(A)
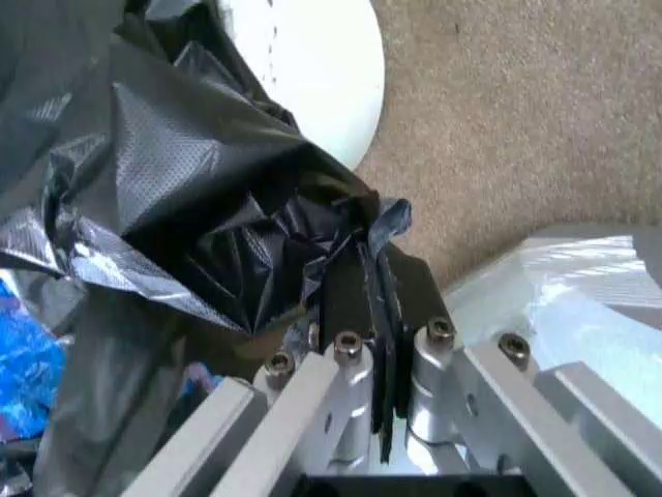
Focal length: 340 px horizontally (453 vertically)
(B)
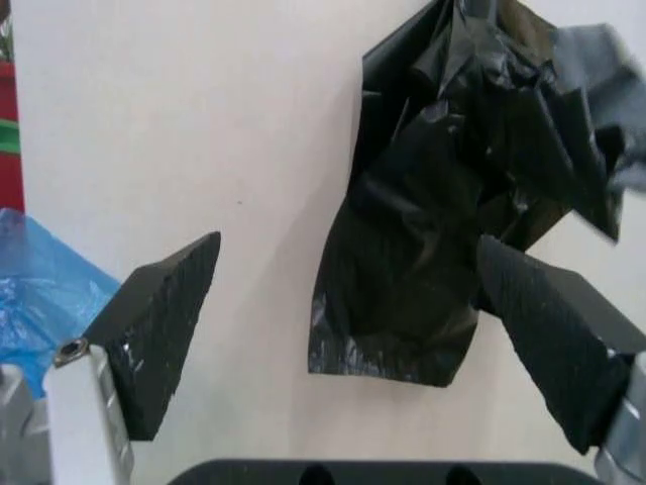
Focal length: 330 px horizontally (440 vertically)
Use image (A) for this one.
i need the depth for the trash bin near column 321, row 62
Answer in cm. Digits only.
37.9
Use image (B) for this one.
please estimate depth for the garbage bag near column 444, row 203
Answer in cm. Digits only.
37.8
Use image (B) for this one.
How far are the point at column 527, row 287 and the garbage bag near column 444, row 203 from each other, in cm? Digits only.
29.8
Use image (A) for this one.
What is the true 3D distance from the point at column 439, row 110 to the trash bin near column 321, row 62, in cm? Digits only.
13.7
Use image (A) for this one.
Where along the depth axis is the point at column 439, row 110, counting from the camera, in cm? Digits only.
36.3
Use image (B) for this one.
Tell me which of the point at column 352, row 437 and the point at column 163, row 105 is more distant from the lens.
point at column 352, row 437
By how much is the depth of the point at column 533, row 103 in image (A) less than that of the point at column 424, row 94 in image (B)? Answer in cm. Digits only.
8.5
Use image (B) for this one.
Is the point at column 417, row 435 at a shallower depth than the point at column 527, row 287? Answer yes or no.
No.
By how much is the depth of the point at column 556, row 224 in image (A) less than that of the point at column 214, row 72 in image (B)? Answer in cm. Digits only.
8.7
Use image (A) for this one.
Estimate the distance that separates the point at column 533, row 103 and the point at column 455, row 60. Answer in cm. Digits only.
8.1
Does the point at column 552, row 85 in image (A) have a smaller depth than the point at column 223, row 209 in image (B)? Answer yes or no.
Yes.
